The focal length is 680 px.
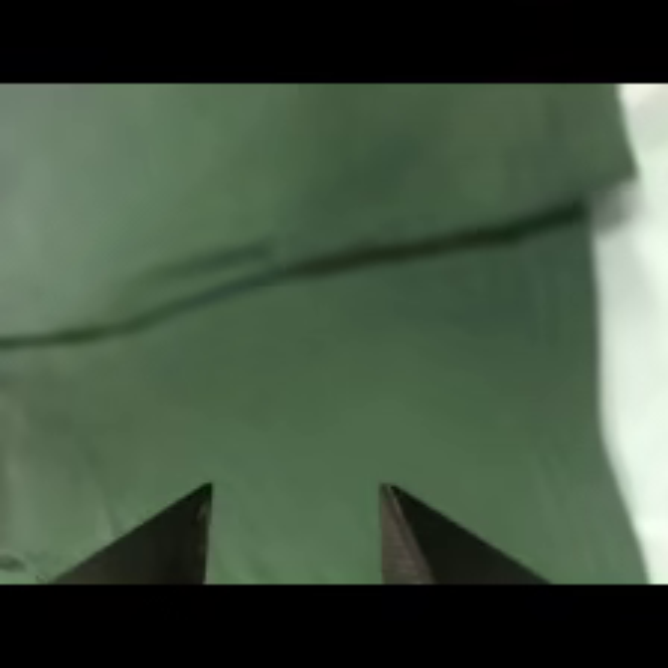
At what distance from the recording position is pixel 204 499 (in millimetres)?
184

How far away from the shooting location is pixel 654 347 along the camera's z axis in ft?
0.623

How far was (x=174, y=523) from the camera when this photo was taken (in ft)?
0.534

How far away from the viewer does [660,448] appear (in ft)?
0.654

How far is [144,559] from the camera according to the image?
0.465ft

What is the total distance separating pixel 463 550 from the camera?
14.7 cm
